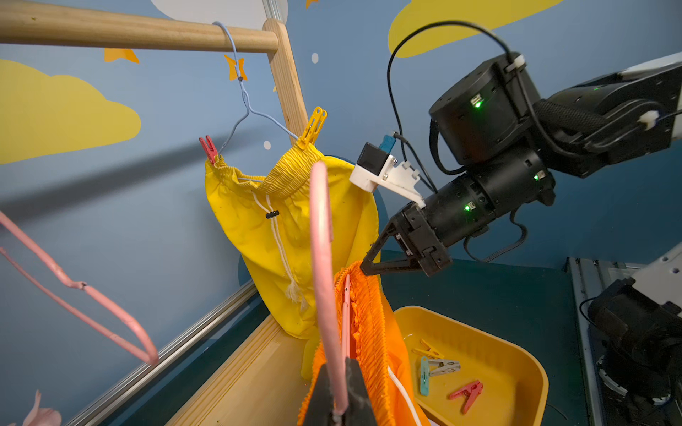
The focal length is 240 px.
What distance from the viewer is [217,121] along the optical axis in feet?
1.931

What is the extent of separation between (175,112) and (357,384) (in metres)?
0.634

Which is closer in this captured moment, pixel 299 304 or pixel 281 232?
pixel 281 232

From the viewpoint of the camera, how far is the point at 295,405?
425 millimetres

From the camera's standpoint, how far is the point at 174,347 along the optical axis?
1.724 ft

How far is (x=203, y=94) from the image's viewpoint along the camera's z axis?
0.558 metres

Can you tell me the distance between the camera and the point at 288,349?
0.530m

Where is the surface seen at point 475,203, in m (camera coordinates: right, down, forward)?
(0.130, -0.024, 0.222)

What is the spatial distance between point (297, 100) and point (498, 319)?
56.4 cm

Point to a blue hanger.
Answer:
(245,99)

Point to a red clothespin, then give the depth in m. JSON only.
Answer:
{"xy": [208, 149], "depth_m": 0.430}

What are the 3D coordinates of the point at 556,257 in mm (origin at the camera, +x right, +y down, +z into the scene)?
(537, 59, 579)

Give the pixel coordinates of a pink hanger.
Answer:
(320, 240)

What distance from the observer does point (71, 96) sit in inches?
15.69

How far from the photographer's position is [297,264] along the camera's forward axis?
0.444 metres

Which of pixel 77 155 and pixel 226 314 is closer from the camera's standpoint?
pixel 77 155

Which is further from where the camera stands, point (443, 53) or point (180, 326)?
point (180, 326)

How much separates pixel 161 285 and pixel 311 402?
59.8 centimetres

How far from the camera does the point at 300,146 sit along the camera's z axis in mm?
343

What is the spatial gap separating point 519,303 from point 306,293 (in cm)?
45.3

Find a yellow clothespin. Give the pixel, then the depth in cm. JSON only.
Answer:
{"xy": [313, 126], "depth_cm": 32.9}
